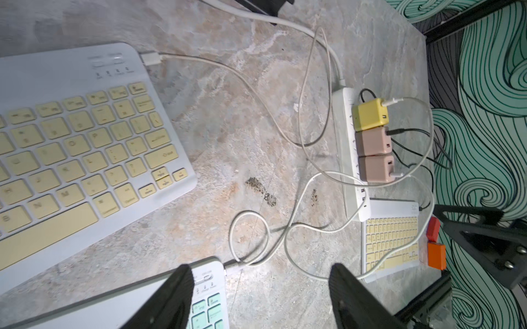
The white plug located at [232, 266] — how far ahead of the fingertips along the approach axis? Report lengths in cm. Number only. 8.8
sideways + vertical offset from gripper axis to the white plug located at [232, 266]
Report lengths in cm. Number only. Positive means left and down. (3.3, 11.5)
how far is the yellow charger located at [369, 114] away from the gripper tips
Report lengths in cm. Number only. 31.3
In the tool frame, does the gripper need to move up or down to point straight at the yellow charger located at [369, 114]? up
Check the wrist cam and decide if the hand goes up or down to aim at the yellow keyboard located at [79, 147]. up
